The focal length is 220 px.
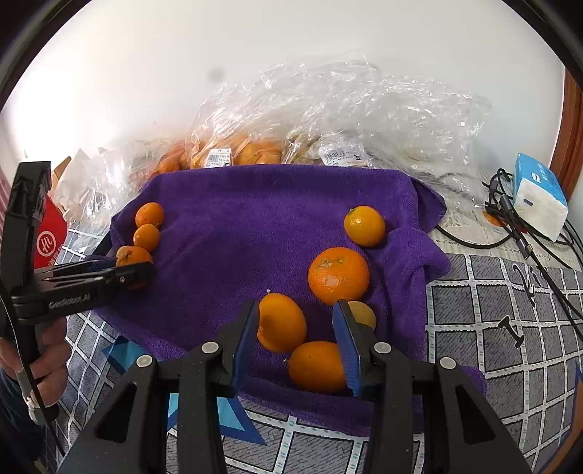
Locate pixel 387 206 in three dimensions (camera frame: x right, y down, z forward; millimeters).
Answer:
(84, -38, 192)

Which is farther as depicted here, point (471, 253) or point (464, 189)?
point (464, 189)

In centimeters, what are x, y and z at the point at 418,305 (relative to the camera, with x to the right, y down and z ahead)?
(7.1, 3.3, 11.4)

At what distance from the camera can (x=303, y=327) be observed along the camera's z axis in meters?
0.127

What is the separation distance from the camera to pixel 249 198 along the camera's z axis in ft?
0.825

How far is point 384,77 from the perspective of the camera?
220 millimetres

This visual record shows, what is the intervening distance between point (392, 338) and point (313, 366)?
51 mm

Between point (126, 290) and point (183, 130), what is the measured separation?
366 mm

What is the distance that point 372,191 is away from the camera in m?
0.206

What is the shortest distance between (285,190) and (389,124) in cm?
16.0

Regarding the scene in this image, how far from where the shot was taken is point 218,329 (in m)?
0.151

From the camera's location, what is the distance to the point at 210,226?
0.750 feet

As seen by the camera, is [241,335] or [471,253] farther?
[471,253]

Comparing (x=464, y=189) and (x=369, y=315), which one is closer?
(x=369, y=315)

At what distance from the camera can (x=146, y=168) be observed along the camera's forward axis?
30.5 cm

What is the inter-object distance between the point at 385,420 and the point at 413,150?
29.7 centimetres

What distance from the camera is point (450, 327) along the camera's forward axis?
5.00 inches

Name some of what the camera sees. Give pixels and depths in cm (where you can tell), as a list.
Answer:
- checked cloth (492, 329)
- bags (347, 110): 24.8 cm
- tissue pack (539, 196)
